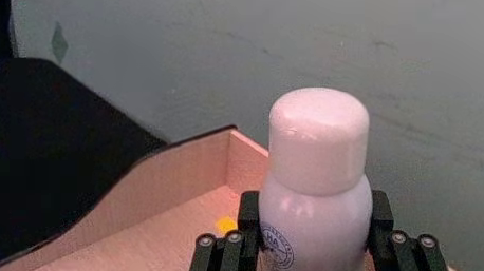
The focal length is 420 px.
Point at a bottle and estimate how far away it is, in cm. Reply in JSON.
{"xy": [314, 195], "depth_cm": 13.4}
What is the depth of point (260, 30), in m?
0.413
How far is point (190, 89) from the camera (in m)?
0.511
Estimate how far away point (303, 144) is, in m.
0.129
